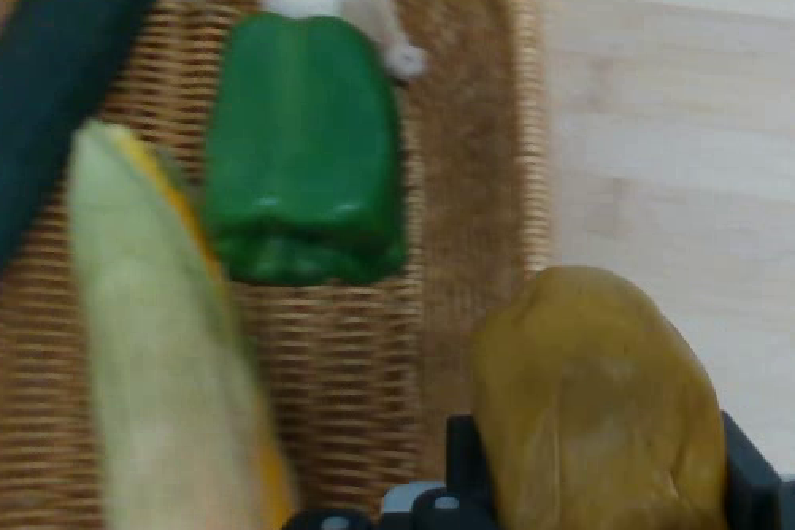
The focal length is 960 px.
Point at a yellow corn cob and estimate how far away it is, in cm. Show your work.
Position in the image: (197, 475)
Edge pixels: (92, 402), (252, 364)
Size in the image = √((252 − 92)² + (402 − 364)²) = 164 px
True size ≈ 4.7 cm
Distance from the camera = focal length × true size ÷ size in the image = 960 × 4.7 ÷ 164 = 27.5 cm
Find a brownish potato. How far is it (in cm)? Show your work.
Position in the image: (599, 416)
Edge pixels: (486, 450), (721, 431)
Size in the image = √((721 − 486)² + (450 − 431)²) = 236 px
True size ≈ 4.0 cm
Distance from the camera = focal length × true size ÷ size in the image = 960 × 4.0 ÷ 236 = 16.3 cm
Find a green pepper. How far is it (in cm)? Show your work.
Position in the image: (302, 210)
Edge pixels: (304, 19), (304, 284)
Size in the image = 284 − 19 = 265 px
True size ≈ 8.2 cm
Distance from the camera = focal length × true size ÷ size in the image = 960 × 8.2 ÷ 265 = 29.7 cm
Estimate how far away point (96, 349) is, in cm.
28.6
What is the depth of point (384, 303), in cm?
33.5
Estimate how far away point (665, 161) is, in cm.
34.9
